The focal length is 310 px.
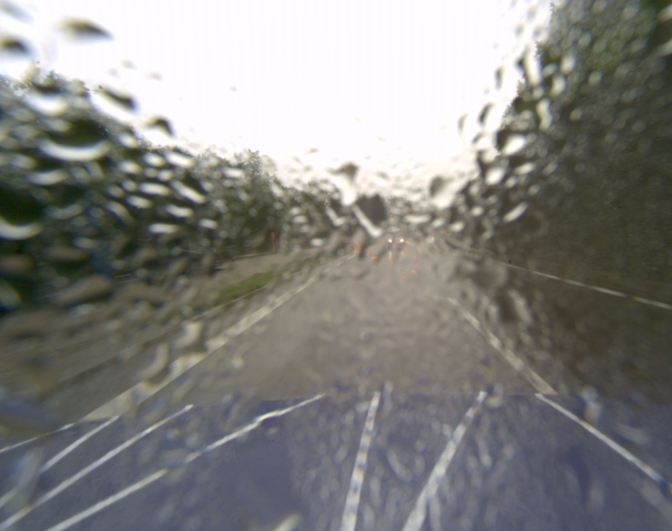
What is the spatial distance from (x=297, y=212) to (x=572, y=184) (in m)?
49.7

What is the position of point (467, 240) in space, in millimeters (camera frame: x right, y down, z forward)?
(13612, -2515, 30540)

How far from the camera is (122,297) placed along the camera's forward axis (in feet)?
34.2

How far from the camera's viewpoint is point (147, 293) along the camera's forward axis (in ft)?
35.8

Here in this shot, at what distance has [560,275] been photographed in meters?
10.2

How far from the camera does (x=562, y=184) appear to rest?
1265 cm

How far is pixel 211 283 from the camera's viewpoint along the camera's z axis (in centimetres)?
1238

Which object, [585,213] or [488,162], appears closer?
[585,213]

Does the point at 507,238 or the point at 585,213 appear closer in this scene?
the point at 585,213

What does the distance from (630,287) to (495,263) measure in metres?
7.55

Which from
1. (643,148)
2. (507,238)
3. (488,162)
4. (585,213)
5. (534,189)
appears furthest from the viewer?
(488,162)

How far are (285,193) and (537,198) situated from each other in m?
59.1

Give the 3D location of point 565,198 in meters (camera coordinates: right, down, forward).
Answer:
(9.97, -2.87, 12.17)

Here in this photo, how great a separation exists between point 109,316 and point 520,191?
19.9 meters

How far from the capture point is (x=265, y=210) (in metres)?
38.7

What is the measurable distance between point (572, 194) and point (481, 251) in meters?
11.0

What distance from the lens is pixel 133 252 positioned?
12.9 meters

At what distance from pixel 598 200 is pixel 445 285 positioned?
264 inches

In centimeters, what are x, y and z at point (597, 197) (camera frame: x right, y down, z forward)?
(945, -241, 995)

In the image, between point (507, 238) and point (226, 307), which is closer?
point (226, 307)

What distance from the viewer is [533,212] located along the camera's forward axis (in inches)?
593

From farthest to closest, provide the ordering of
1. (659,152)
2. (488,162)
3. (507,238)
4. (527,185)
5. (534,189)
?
1. (488,162)
2. (507,238)
3. (527,185)
4. (534,189)
5. (659,152)

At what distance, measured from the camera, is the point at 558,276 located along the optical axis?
10317mm
